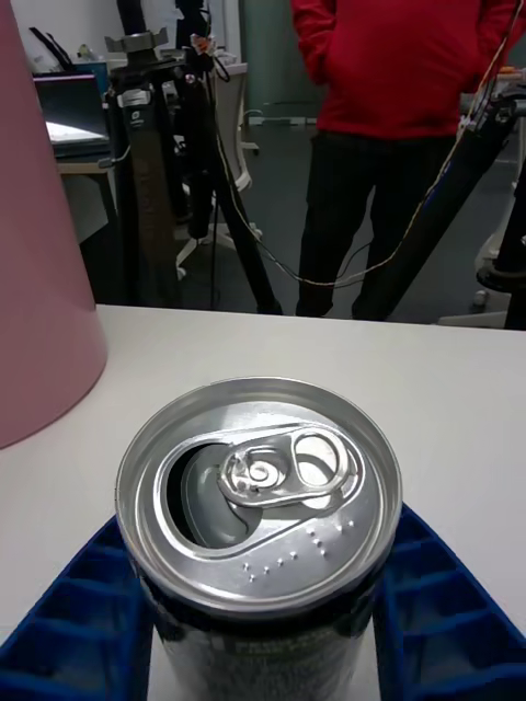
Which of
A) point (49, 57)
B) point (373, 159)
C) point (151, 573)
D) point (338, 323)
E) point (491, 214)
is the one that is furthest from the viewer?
point (491, 214)

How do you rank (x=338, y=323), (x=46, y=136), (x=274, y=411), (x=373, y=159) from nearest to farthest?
(x=274, y=411), (x=46, y=136), (x=338, y=323), (x=373, y=159)

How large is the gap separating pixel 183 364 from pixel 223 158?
516 millimetres

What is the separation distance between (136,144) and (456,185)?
1.350ft

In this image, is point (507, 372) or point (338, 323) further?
point (338, 323)

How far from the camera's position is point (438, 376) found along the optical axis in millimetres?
259

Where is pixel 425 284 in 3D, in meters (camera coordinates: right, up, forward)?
(0.803, 0.336, 2.065)

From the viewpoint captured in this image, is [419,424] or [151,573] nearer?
[151,573]

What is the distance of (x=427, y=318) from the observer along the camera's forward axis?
1821 mm

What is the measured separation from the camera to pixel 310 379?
25.9cm

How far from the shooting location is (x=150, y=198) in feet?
1.992

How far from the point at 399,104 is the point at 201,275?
4.145 feet

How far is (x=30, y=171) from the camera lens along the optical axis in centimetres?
19.3

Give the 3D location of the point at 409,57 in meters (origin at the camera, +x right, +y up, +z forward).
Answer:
(0.372, 0.735, 1.052)

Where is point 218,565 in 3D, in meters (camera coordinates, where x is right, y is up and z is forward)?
(-0.007, -0.035, 0.070)

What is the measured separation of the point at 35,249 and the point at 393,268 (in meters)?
0.463

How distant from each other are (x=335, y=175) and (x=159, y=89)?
31.78 inches

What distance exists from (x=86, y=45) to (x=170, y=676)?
283.9 cm

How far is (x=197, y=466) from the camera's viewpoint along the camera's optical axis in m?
0.085

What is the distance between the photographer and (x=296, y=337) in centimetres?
29.7

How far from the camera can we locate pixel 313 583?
68 mm

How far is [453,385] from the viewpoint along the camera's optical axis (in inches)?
9.90

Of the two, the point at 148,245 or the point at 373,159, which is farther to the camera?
the point at 373,159
